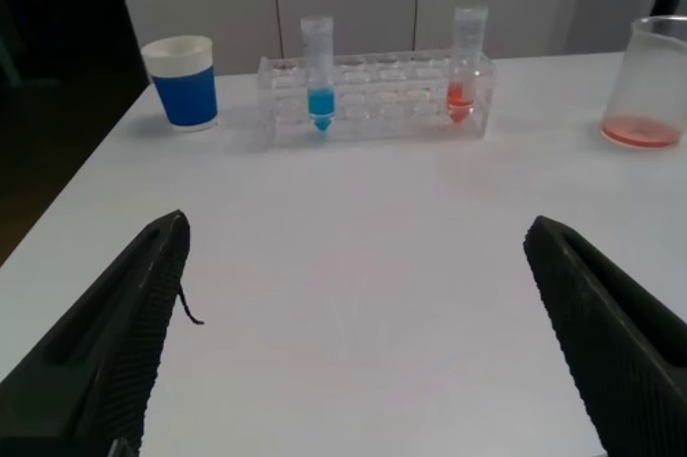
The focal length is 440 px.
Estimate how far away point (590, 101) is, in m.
0.522
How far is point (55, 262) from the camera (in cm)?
35.4
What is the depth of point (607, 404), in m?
0.083
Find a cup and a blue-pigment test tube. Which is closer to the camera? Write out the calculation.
Cup: at (179, 60), depth ≈ 46.2 cm
Blue-pigment test tube: at (316, 25), depth ≈ 41.9 cm
Compare the depths: 41.9 < 46.2
Answer: blue-pigment test tube
